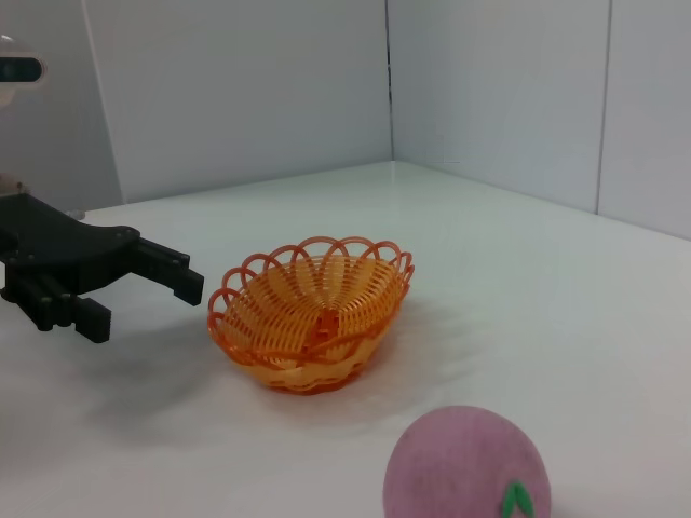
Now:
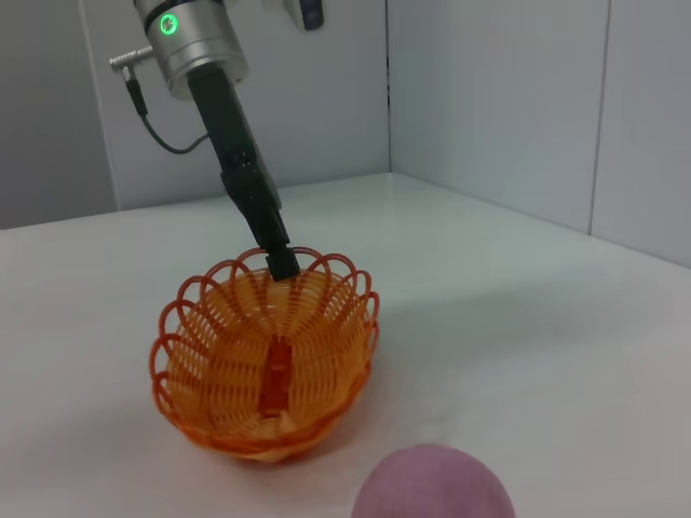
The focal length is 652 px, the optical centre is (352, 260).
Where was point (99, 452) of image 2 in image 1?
[129, 431]
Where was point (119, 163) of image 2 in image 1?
[124, 156]
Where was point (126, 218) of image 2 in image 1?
[134, 211]
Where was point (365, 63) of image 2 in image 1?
[366, 51]
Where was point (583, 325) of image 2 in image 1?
[596, 299]
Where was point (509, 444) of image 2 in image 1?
[531, 412]
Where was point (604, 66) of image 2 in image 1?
[607, 46]
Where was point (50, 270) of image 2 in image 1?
hidden
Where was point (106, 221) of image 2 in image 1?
[114, 214]
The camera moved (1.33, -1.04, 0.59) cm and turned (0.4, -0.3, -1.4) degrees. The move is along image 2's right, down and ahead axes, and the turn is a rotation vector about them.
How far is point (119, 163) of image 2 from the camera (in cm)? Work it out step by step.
Same point in image 1: (124, 156)
Lens distortion: small
With the camera's turn undone = (124, 156) rotated by (-0.4, 0.3, 1.4) degrees = (131, 155)
Parallax in x = 131 − 119 = 12 px
Pixels from centre = 131 − 352 = -221 px
Depth = (focal length × move right − pixels from centre × move ahead) / parallax = (652 × 1.33 − (-221) × 0.59) / 12 = (867.16 − (-130.39)) / 12 = 997.55 / 12 = 83.1 cm
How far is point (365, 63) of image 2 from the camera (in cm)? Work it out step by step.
Same point in image 1: (366, 51)
Lens distortion: small
With the camera's turn undone = (366, 51) rotated by (-0.4, 0.3, 1.4) degrees = (374, 56)
Parallax in x = 374 − 365 = 9 px, too small to triangulate
Estimated depth ≈ 92.5 cm
